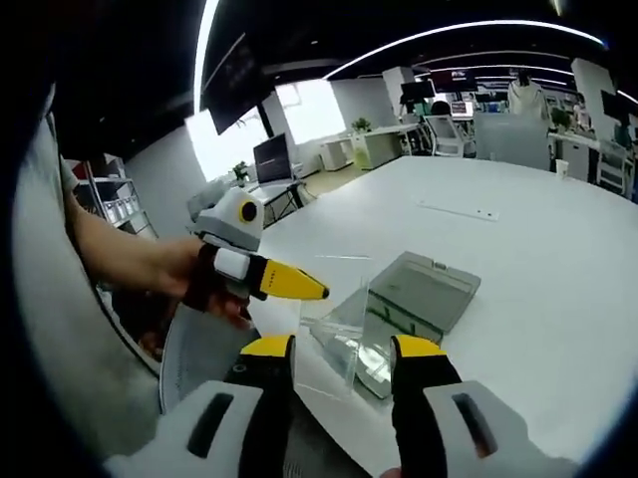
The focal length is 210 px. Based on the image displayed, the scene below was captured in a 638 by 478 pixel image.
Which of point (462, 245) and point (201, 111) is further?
point (201, 111)

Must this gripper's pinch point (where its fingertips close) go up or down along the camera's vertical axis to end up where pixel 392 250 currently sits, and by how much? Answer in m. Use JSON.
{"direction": "up", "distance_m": 0.037}

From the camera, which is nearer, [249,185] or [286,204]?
[286,204]

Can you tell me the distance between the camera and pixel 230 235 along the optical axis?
20.8cm

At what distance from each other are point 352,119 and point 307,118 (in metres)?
1.25

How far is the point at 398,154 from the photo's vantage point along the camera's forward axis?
4.08m

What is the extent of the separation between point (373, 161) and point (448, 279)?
154.29 inches

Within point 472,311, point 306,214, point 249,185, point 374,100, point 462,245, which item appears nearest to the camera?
point 472,311

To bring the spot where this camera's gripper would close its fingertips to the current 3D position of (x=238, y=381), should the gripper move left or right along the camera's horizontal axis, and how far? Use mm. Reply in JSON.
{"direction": "left", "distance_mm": 46}

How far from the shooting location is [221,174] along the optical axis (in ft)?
11.70

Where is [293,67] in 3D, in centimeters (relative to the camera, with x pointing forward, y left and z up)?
(316.4, 87.9, 364.9)

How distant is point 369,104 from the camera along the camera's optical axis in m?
4.89

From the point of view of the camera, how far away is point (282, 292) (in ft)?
0.49

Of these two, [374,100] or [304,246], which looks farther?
[374,100]

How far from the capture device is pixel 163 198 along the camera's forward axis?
3.04 m

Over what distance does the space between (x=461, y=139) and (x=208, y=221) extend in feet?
7.74

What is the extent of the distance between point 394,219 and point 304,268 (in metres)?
0.29

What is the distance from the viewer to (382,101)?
197.86 inches

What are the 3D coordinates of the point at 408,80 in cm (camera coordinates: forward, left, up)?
(417.7, -195.5, 440.6)

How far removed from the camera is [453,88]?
183.8 cm

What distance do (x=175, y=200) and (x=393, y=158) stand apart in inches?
178.35

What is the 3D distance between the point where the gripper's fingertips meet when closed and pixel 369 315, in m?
0.24

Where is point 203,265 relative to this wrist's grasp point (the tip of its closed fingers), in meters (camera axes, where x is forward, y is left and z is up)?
(0.052, 0.143, 0.033)

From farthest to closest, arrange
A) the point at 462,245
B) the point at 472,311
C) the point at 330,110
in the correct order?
1. the point at 330,110
2. the point at 462,245
3. the point at 472,311

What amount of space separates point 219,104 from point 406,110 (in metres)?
4.35

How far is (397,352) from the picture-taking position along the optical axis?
86 mm

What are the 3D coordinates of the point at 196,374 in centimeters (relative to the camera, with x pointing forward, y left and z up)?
(19.1, 18.4, -17.6)
